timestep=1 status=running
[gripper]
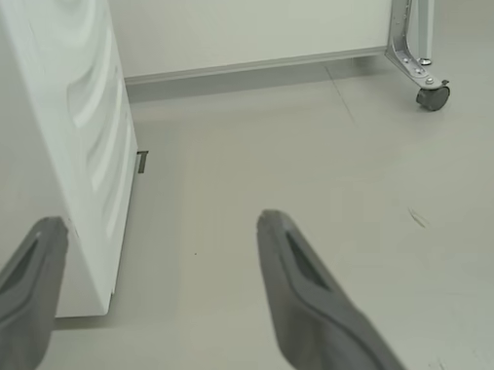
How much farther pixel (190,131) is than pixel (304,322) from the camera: 37.8 inches.
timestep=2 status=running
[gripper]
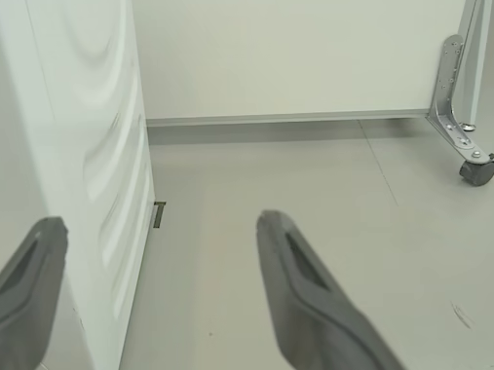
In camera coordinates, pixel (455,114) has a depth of 43.9 inches.
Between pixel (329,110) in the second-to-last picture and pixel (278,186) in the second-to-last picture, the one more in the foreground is pixel (278,186) in the second-to-last picture.
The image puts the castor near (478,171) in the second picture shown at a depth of 38.3 inches.
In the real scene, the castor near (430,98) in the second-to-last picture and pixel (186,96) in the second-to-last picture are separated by 20.8 inches, point to point.
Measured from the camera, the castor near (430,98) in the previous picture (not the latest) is 41.1 inches away.
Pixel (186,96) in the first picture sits 46.7 inches from the camera.
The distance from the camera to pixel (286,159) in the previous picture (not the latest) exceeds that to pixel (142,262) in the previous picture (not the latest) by 8.0 inches.
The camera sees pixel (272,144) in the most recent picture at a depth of 44.1 inches.
